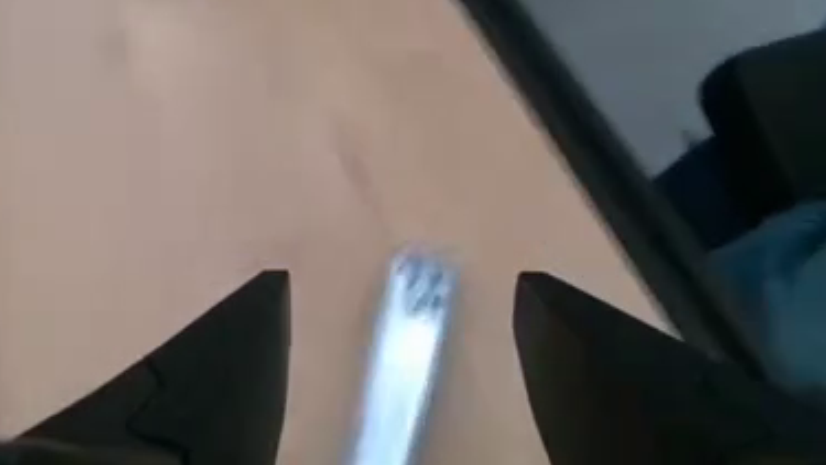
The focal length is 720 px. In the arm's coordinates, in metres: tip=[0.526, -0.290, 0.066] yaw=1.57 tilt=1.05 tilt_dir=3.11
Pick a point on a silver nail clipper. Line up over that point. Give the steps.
Silver nail clipper: at (413, 322)
Where the gripper would land: (374, 440)
Error right in the picture ≈ 0.009 m
Error up in the picture ≈ 0.027 m
Picture right, in the arm's axes = (cos(yaw), sin(yaw)) = (cos(1.57), sin(1.57)) = (0.001, 1.000)
Picture up, in the arm's axes = (-sin(yaw), cos(yaw)) = (-1.000, 0.001)
Move = error right × picture right + error up × picture up = 0.009 × (0.001, 1.000) + 0.027 × (-1.000, 0.001) = (-0.027, 0.009) m
New position = tip + move = (0.526, -0.290) + (-0.027, 0.009) = (0.499, -0.281) m
Length of the move = √((-0.027)² + 0.009²) = 0.028 m
Lined up before moving (within 0.02 m)? 0.028 ≥ 0.02, so no
